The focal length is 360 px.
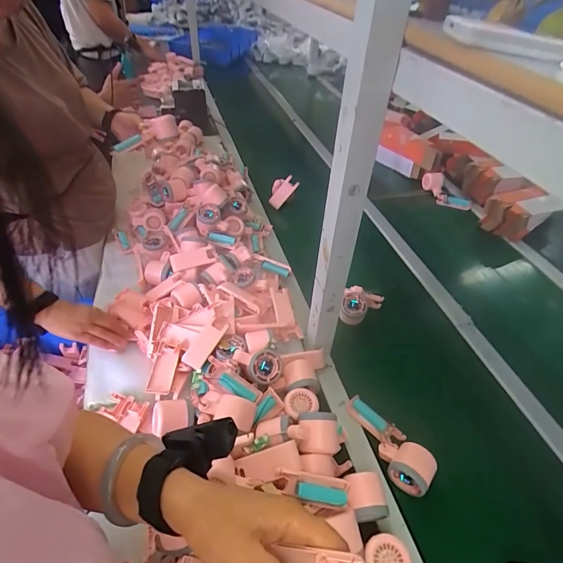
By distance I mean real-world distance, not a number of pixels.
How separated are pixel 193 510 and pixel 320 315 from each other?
1.350 ft

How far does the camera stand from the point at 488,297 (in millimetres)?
1081

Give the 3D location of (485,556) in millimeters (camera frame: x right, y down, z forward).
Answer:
(322, 433, 568)

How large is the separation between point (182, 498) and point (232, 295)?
0.487 m

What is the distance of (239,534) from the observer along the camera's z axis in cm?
23.3

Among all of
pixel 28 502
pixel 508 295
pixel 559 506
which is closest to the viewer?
pixel 28 502

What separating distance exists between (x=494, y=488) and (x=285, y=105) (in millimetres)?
1655

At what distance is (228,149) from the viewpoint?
1.333 meters

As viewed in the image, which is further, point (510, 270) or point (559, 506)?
point (510, 270)

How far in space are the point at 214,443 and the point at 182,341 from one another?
1.175ft

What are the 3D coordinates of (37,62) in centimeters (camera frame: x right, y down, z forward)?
(-51.1, -45.9, 75.4)

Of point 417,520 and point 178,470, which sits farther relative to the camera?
point 417,520

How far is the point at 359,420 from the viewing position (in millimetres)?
613

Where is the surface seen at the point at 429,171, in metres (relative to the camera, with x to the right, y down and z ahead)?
(0.483, -0.359, 1.180)

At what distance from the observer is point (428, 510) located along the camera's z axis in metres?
0.634

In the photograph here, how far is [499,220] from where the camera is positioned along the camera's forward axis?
1.022 metres

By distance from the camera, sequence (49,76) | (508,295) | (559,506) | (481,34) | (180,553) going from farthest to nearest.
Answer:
(508,295)
(49,76)
(559,506)
(180,553)
(481,34)

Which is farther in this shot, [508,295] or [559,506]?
[508,295]

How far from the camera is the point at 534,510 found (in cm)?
58.1

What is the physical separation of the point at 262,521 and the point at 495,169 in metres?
1.263

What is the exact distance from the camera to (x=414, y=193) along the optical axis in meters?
1.254

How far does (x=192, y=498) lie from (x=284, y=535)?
0.071m

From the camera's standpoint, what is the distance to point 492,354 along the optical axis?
735mm
